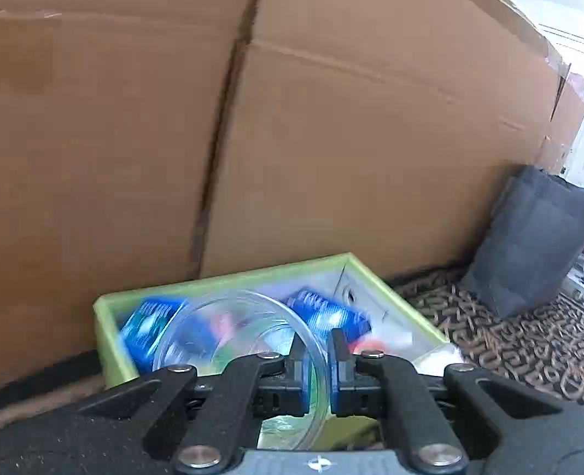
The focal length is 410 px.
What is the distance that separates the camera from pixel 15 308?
0.282 metres

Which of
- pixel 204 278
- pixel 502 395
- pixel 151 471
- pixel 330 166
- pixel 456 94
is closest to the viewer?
pixel 151 471

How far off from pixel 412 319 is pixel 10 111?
397 mm

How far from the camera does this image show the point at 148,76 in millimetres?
269

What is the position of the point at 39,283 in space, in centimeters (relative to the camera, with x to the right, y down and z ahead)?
(-21.0, 3.7, 29.0)

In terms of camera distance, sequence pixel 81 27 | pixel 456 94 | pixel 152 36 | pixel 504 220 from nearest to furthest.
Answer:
pixel 81 27 → pixel 152 36 → pixel 456 94 → pixel 504 220

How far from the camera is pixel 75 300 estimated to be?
1.051 ft

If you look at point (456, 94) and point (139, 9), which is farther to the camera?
point (456, 94)

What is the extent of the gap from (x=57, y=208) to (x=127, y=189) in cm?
5.9

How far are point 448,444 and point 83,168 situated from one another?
295 millimetres

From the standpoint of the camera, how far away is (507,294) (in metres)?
0.609

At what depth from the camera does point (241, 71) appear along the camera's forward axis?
30.7 cm

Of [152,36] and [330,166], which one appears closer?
[152,36]

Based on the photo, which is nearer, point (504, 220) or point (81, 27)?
point (81, 27)

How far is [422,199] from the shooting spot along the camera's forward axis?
55.5 centimetres

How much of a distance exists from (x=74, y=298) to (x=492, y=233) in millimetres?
633

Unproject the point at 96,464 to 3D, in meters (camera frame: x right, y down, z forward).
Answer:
(-0.033, 0.037, 0.054)

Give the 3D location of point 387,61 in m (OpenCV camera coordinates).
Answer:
(0.097, -0.183, 0.385)

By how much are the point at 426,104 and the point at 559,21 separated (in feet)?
9.657

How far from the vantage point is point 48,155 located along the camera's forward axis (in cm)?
25.1

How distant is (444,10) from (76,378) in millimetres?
550

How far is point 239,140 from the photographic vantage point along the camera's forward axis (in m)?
0.339

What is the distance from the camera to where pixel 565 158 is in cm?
86.8
